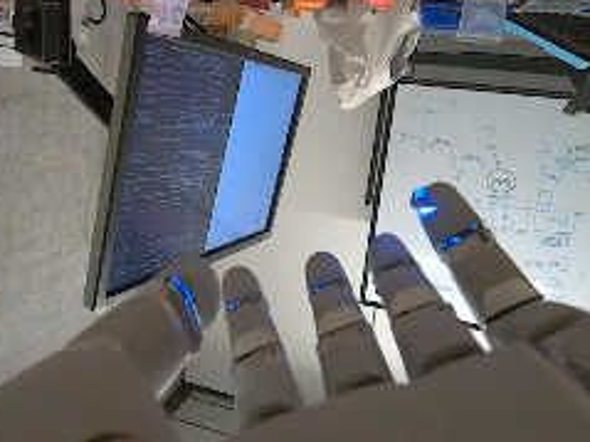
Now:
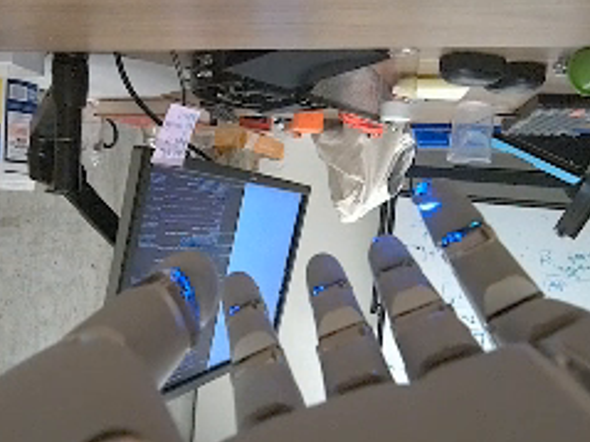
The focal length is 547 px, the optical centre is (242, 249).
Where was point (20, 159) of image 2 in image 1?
[5, 31]
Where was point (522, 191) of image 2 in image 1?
[527, 79]
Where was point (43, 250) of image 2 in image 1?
[33, 133]
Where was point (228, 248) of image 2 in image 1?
[225, 130]
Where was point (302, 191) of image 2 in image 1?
[302, 72]
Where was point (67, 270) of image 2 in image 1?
[60, 155]
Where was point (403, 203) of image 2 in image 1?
[404, 91]
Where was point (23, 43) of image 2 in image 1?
out of view
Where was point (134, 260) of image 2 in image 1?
[131, 137]
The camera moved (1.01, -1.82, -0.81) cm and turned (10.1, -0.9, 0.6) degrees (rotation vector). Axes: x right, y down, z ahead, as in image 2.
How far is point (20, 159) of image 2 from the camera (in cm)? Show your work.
Same point in image 1: (5, 31)
Lens distortion: small, but non-square pixels can throw off triangulation
Depth by eye ≈ 109.8 cm
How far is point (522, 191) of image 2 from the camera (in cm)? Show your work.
Same point in image 1: (527, 79)
Lens distortion: small, but non-square pixels can throw off triangulation
Depth by eye ≈ 187.6 cm
